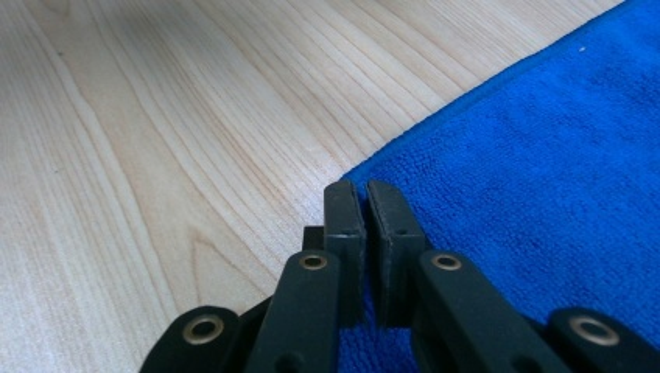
How far back from the lens is the cloth at (x=545, y=179)? -> Depth: 12.2 cm.
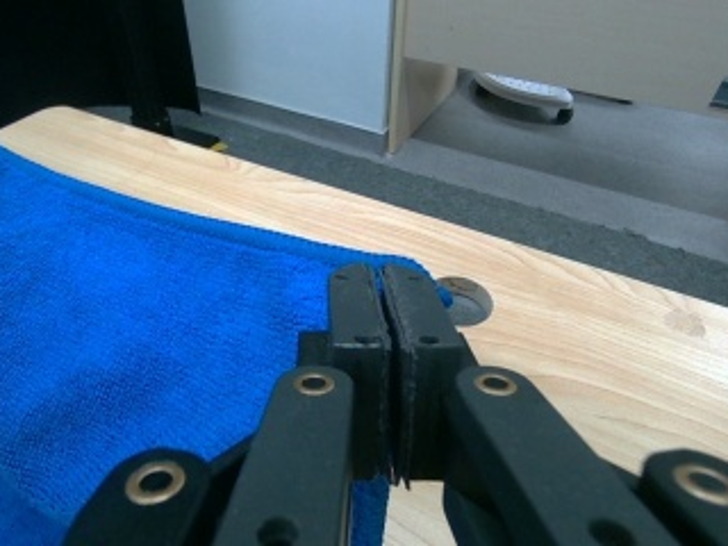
How far back from the lens is the cloth at (x=55, y=331)? -> Depth: 13.0 cm.
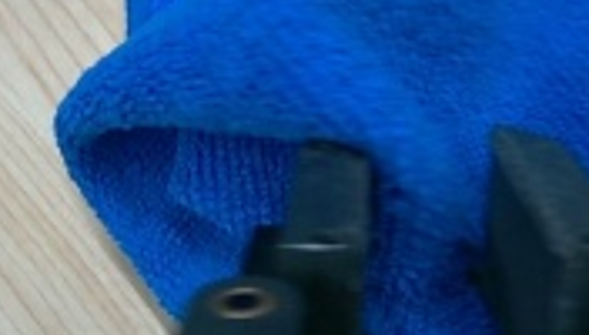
How far back from the lens is pixel (x=175, y=239)? -> Depth: 12.9 cm.
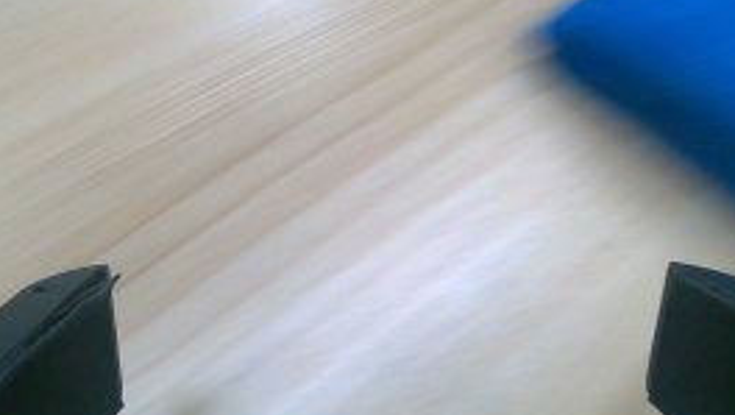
How far back from the lens is pixel (x=619, y=363)? -> Depth: 13.0 cm.
